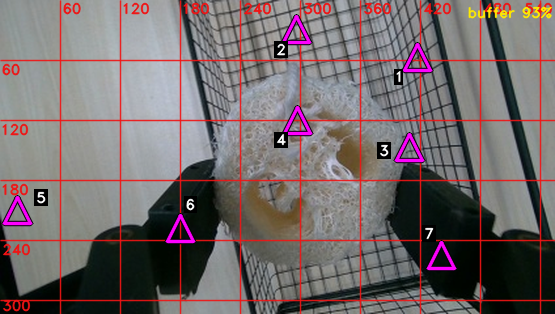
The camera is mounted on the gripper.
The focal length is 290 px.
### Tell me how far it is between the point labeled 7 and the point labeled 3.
18.8 centimetres

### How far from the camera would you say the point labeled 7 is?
7.0 centimetres

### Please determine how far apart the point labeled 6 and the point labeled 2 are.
22.4 centimetres

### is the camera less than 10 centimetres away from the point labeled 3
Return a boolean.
false

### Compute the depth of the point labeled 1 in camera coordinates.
23.7 centimetres

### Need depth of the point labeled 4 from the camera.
7.4 centimetres

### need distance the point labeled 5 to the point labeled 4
32.2 centimetres

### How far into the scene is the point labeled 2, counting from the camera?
24.7 centimetres

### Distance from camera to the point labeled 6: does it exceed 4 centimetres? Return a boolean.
true

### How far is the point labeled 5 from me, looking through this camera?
26.8 centimetres

